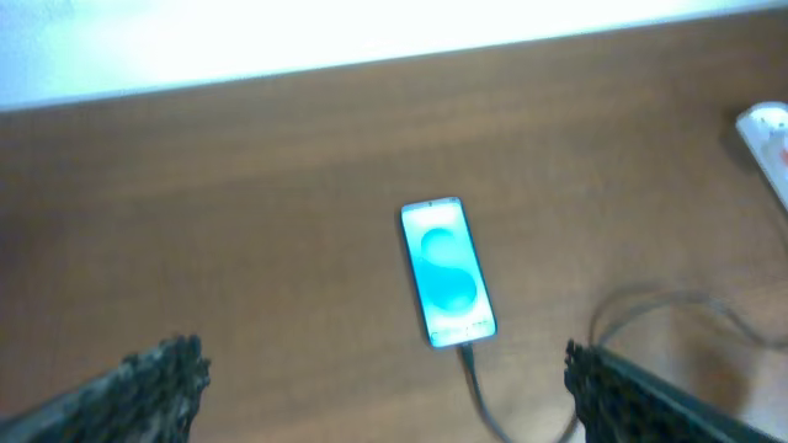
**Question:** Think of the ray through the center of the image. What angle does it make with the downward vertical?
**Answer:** About 21°.

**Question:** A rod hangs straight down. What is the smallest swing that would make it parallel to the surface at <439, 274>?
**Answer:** About 87°.

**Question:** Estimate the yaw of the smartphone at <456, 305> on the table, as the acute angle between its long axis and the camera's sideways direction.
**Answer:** About 78°.

